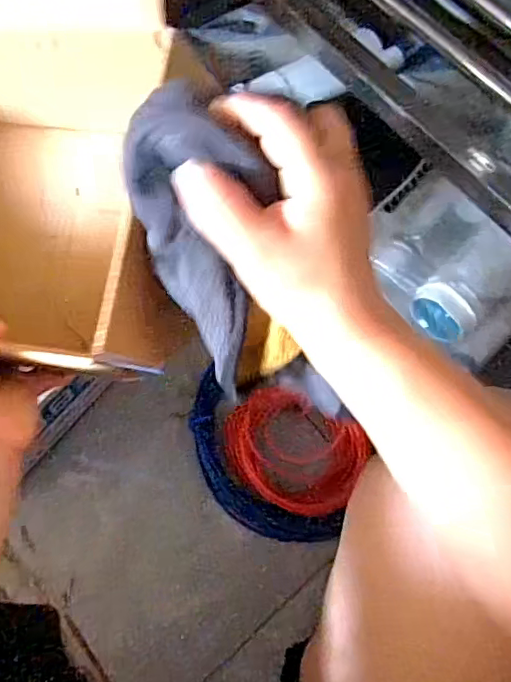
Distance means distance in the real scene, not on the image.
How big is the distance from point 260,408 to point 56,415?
26.5 cm

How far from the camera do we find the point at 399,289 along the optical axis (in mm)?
685

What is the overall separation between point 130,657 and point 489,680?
0.490 metres

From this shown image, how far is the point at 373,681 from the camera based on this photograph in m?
0.367

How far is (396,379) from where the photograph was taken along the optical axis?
0.271 metres

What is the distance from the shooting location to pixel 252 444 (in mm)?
717

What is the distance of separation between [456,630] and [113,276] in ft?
0.939

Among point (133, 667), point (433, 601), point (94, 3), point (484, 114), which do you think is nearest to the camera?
point (433, 601)

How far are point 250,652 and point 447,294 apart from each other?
1.592 feet

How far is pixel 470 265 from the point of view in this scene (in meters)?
0.675

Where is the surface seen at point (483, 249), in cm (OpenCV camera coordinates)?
(25.6, -10.6, 66.7)

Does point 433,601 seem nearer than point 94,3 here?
Yes

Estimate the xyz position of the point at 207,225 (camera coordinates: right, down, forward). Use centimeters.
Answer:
(-2.3, -5.3, 25.5)

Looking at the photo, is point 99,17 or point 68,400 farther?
point 68,400

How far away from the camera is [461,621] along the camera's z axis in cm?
35.0

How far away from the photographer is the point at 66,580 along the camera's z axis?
69.1 cm

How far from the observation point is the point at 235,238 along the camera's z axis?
25.6 cm

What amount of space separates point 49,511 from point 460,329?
54.4 centimetres

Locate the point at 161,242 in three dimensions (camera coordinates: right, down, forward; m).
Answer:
(-0.054, -0.056, 0.313)

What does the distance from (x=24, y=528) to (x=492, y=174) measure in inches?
26.79

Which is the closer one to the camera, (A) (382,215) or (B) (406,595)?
(B) (406,595)

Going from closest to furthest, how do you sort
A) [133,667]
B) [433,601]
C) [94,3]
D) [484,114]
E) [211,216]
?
1. [211,216]
2. [433,601]
3. [94,3]
4. [484,114]
5. [133,667]

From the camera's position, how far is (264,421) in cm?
71.2
